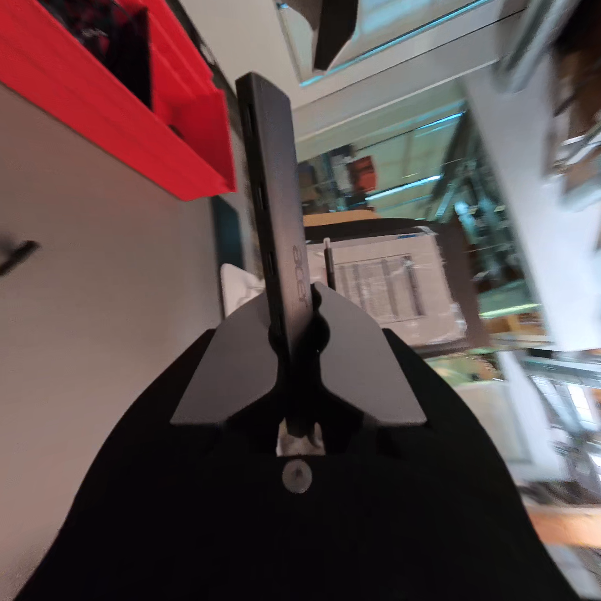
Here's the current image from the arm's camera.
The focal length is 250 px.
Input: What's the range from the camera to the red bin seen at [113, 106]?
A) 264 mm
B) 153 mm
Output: A) 264 mm
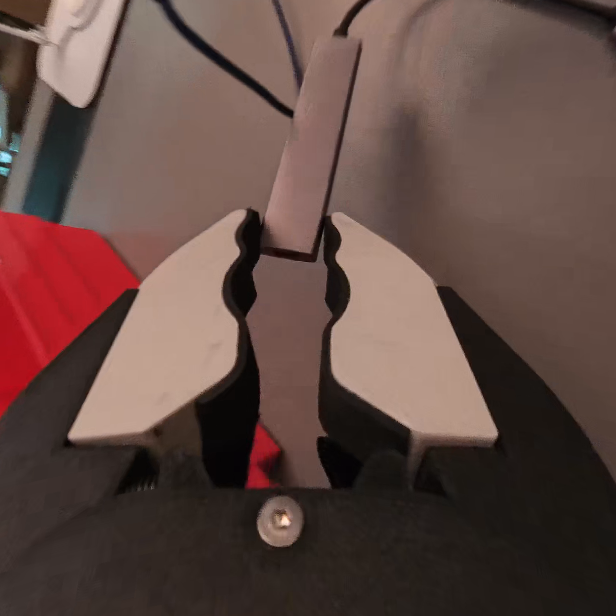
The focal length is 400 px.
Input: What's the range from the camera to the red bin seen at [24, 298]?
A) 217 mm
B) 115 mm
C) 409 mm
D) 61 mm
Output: A) 217 mm
